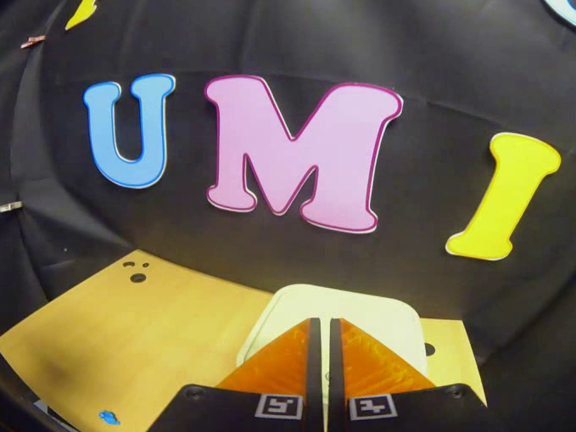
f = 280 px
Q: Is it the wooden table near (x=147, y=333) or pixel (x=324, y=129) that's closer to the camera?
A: pixel (x=324, y=129)
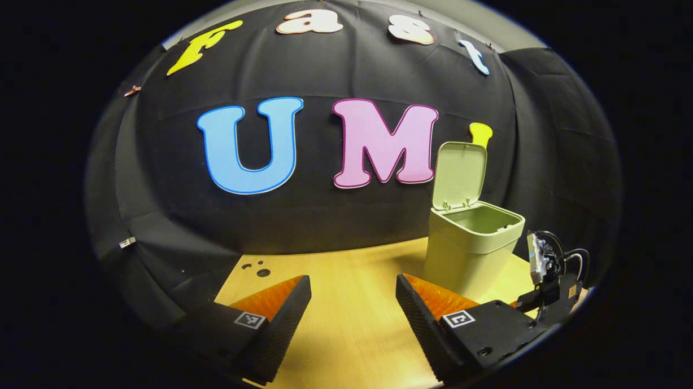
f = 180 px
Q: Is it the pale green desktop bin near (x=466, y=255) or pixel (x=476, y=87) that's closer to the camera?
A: the pale green desktop bin near (x=466, y=255)
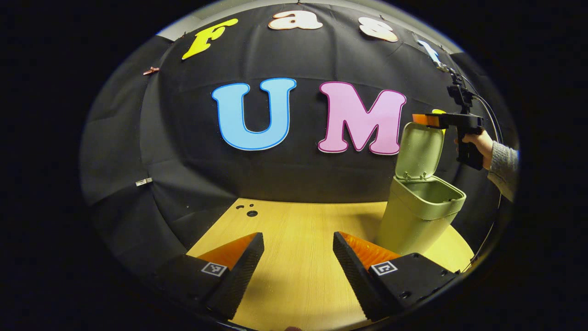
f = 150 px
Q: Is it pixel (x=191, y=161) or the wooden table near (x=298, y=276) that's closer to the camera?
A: the wooden table near (x=298, y=276)
